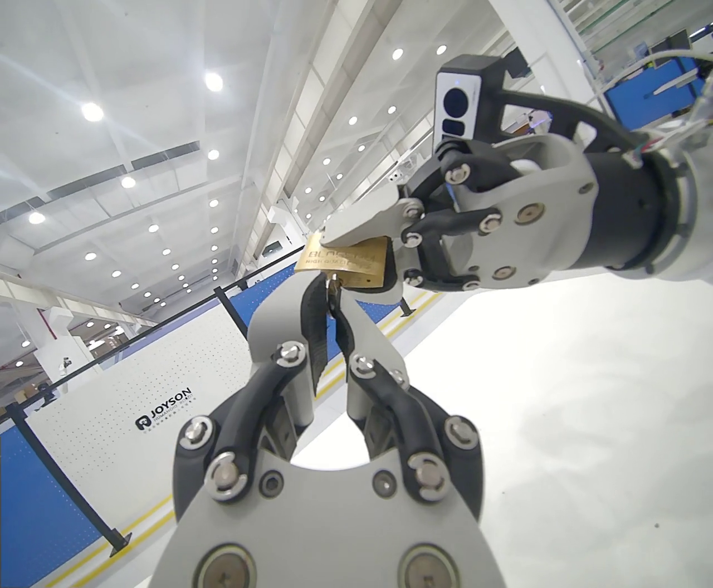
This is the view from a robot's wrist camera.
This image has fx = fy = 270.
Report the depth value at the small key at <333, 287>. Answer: 138 millimetres
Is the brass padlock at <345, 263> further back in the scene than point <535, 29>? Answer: no
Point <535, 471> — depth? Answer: 242 millimetres
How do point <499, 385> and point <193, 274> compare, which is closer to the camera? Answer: point <499, 385>
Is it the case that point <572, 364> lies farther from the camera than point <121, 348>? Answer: no
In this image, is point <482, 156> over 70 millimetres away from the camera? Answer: yes
